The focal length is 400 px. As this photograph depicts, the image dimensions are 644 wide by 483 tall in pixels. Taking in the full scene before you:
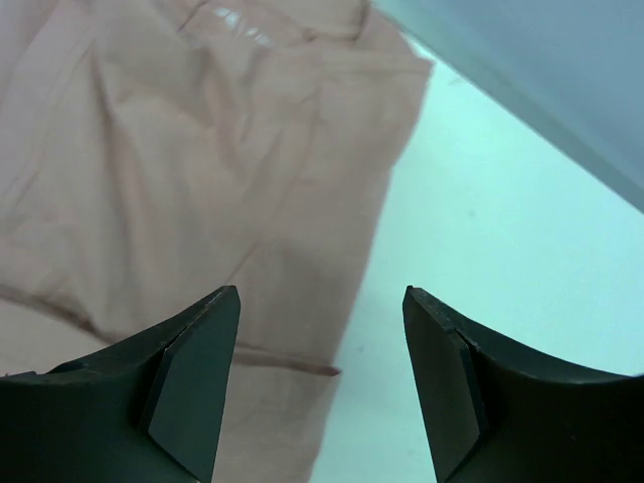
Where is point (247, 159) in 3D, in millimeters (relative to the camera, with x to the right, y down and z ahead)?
(-44, -49, 244)

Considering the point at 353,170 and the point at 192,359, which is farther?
the point at 353,170

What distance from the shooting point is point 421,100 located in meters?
0.291

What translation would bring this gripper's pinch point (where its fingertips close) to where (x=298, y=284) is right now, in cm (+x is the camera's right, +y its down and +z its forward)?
(-1.3, 0.7, 10.4)

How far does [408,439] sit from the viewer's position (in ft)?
0.911

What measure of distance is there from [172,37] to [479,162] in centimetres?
23.3

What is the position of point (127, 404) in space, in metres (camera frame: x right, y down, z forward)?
(-0.032, 0.028, 0.067)

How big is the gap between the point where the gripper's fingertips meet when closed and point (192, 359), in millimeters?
60

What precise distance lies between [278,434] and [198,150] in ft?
0.586

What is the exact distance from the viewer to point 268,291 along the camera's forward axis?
245 mm

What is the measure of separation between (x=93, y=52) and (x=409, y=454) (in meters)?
0.322

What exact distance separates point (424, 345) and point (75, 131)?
209mm

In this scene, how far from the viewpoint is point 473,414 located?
0.078m

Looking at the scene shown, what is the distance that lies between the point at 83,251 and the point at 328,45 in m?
0.198

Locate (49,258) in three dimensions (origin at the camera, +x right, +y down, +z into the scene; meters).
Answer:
(-0.141, 0.010, 0.205)

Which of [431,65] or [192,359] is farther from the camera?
[431,65]

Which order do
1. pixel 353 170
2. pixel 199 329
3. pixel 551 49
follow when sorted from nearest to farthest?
pixel 199 329 < pixel 353 170 < pixel 551 49

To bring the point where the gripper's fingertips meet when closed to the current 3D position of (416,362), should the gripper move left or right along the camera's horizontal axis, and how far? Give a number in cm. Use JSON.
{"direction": "right", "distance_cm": 3.1}

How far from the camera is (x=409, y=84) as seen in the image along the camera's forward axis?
0.943 ft

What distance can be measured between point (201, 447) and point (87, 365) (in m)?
0.046

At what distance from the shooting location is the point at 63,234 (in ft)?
0.682

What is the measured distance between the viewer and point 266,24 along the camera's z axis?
0.251 m

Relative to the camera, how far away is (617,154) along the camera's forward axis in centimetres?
35.9

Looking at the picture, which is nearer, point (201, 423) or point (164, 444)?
point (164, 444)

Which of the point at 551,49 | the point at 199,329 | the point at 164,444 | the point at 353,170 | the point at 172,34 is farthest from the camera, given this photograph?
the point at 551,49

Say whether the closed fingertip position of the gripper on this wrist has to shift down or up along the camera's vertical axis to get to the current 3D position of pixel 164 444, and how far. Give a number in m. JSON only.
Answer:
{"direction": "down", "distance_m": 0.022}

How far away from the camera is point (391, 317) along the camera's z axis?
276 millimetres
